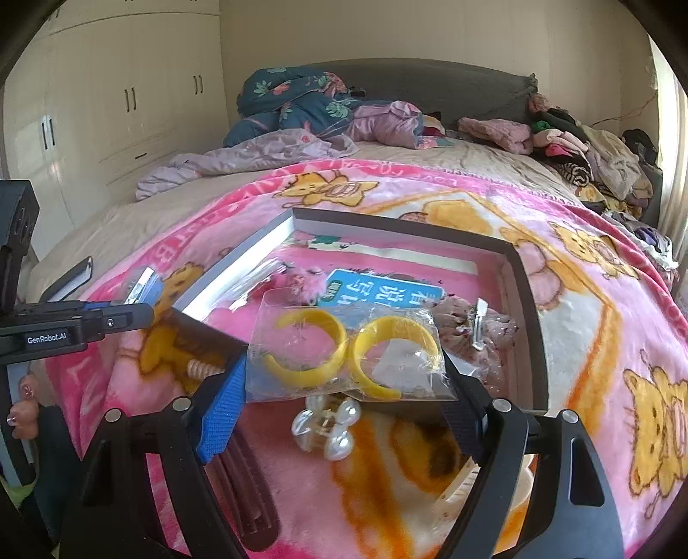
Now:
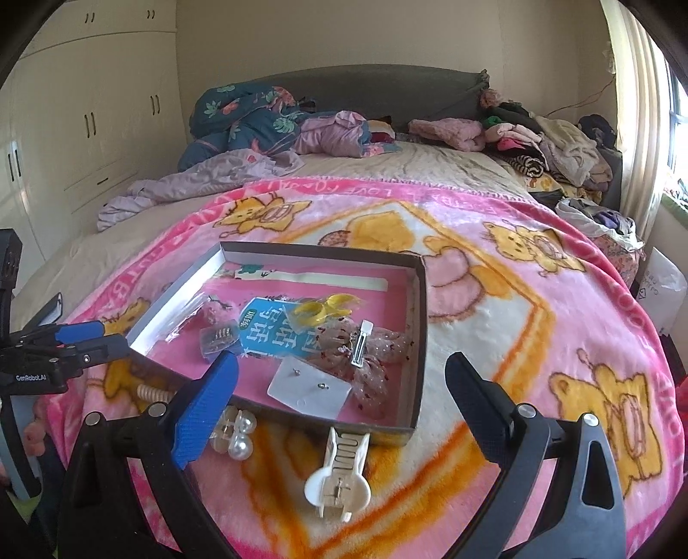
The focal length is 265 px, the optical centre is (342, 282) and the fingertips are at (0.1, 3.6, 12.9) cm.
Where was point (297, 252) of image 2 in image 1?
[382, 225]
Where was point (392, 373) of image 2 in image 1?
[503, 359]
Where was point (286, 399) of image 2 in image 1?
[399, 383]
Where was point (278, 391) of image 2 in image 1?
[387, 373]
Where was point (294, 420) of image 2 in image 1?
[412, 408]
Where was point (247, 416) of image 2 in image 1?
[351, 405]
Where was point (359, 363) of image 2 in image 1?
[479, 346]
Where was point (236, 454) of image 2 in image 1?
[333, 453]
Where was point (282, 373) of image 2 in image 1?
[392, 353]
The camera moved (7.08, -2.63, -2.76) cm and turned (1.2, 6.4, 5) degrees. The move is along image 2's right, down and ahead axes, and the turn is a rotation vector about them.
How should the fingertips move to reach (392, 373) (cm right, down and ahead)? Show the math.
In image 1: (503, 359)
Lens distortion: too large to triangulate
Depth ≈ 21.8 cm
Right of the camera ≈ 4.4 cm
Down from the camera ≈ 8.0 cm
Offset = (right, down, depth) - fingertips = (4.4, 8.0, 21.8) - (0.1, 3.6, 12.9) = (4.3, 4.4, 8.9) cm
Is that point where the fingertips would close? no
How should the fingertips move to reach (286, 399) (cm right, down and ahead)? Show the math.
In image 1: (399, 383)
Lens distortion: too large to triangulate
Depth ≈ 20.0 cm
Right of the camera ≈ -4.6 cm
Down from the camera ≈ 9.7 cm
Offset = (right, down, depth) - fingertips = (-4.6, 9.7, 20.0) - (0.1, 3.6, 12.9) = (-4.7, 6.1, 7.1) cm
Is that point where the fingertips would close? no
